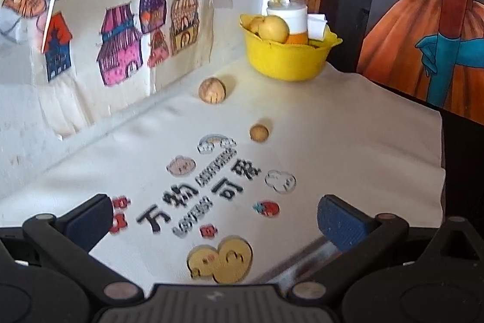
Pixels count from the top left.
Moving the walnut at (212, 90) horizontally to reach the worktop at (364, 122): right or left?
Answer: right
Does the walnut at (212, 90) measure over 30 mm across? (Y/N)
Answer: Y
